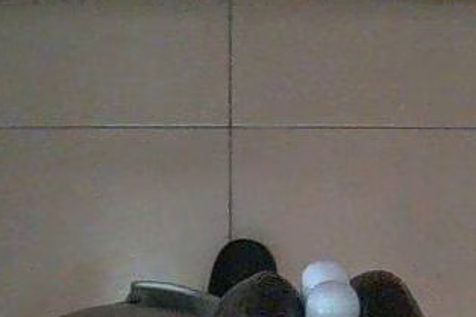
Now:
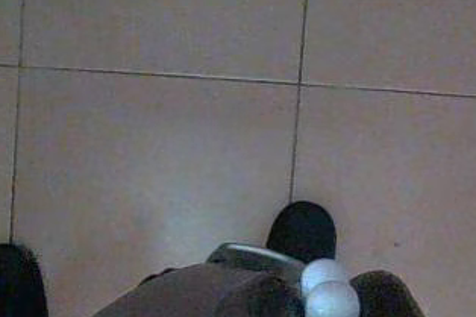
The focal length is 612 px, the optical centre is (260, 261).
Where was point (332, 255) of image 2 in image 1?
hidden
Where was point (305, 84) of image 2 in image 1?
[235, 126]
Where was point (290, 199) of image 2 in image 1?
[229, 238]
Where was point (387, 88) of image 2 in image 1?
[314, 125]
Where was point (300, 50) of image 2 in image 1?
[228, 95]
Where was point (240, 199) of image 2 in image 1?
[180, 242]
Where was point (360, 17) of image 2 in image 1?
[282, 60]
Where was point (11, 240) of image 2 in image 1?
out of view
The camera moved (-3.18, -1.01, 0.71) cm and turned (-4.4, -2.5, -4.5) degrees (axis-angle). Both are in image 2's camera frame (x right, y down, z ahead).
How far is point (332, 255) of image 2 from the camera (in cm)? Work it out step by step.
Same point in image 1: hidden, so can't triangulate
Depth by eye ~ 63.0 cm
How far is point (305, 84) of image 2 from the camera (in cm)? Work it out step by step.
Same point in image 1: (235, 126)
Lens distortion: small
With the camera's turn undone = (235, 126) rotated by (4.4, 2.5, 4.5) degrees = (274, 75)
Disparity in x = 274 - 305 = -31 px
Pixels from centre = 274 - 260 = 14 px
Depth = (focal length * move right - pixels from centre * move ahead) / disparity = (612 * (-3.18) - 14 * 0.71) / (-31) = (-1946.16 - 9.94) / (-31) = -1956.1 / (-31) = 63.1 cm
